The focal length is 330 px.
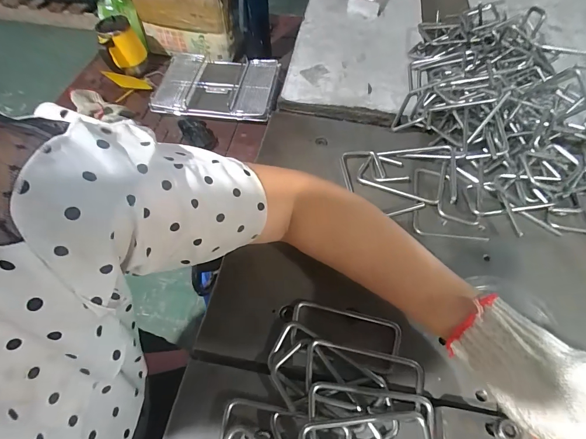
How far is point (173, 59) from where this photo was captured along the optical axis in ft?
3.219

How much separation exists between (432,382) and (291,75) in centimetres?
48.9

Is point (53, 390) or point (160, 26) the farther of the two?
point (160, 26)

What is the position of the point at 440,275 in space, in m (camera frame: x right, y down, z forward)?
(0.115, 0.043, 0.259)

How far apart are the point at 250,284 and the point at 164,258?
11.5 centimetres

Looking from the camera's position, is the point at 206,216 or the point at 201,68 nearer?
the point at 206,216

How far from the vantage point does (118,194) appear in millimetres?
202

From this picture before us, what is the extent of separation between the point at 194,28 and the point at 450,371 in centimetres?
104.3

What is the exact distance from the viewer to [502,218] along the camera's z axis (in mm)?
404

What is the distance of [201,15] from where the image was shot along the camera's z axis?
3.065ft

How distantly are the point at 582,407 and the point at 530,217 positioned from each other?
0.932 feet

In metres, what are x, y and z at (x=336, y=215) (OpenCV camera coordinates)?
(0.039, -0.003, 0.299)

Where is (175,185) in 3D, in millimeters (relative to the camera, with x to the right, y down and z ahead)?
(-88, -25, 250)

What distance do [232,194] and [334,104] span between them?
0.306 metres

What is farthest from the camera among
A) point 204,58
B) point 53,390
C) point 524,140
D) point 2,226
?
point 204,58

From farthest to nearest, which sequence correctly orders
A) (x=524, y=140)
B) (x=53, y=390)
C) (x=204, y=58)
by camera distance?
1. (x=204, y=58)
2. (x=524, y=140)
3. (x=53, y=390)

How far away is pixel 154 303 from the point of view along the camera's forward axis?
119.1 centimetres

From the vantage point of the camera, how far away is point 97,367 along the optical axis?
0.242m

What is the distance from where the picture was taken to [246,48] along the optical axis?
1.029m

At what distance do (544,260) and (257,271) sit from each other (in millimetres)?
328

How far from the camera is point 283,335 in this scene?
31.5 cm

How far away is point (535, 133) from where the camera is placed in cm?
44.2

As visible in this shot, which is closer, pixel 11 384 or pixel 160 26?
pixel 11 384
